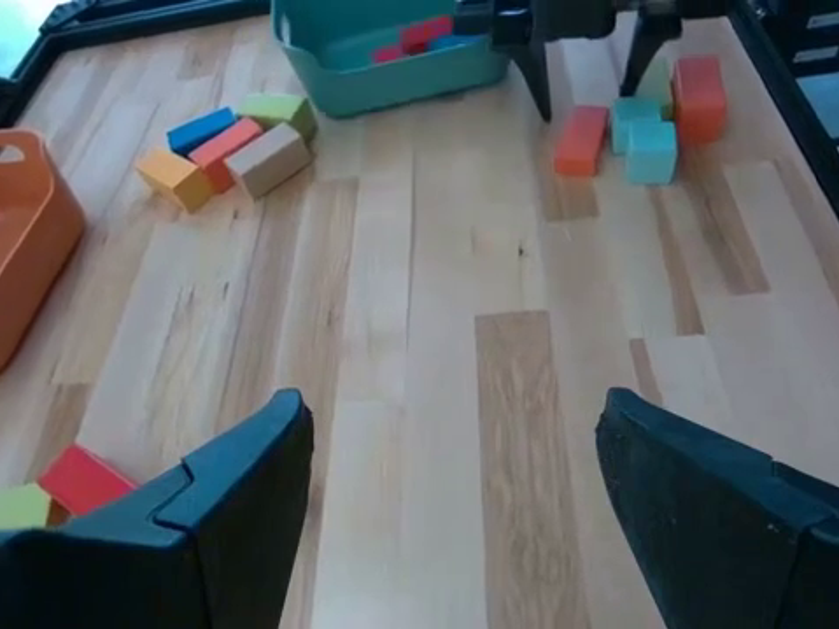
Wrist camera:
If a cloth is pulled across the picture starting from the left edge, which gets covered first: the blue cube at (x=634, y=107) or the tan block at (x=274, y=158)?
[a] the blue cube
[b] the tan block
b
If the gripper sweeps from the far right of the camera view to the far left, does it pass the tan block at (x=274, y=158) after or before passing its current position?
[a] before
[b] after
b
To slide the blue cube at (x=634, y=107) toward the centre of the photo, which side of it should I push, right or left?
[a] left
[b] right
b
